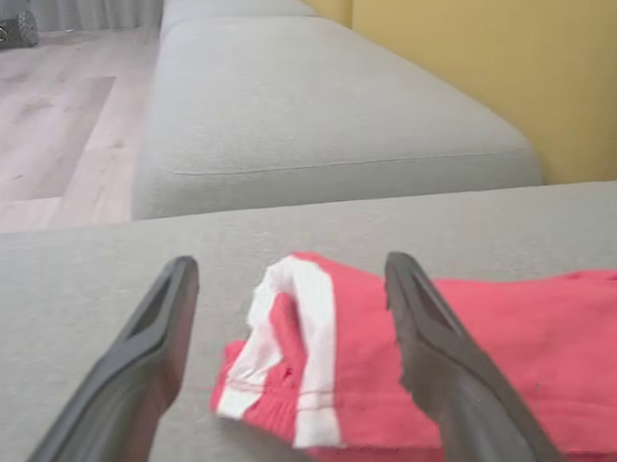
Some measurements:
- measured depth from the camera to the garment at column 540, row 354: 19.4cm.
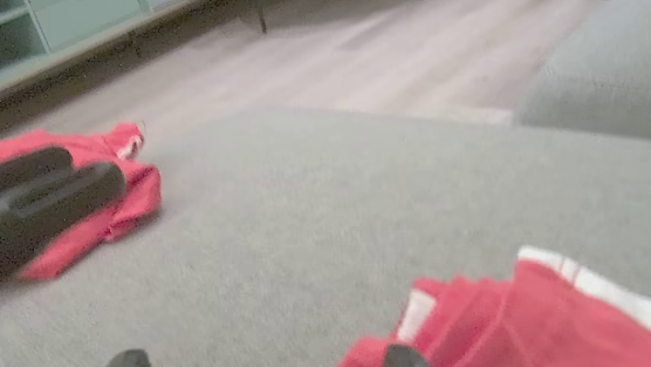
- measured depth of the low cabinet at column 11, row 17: 193.9cm.
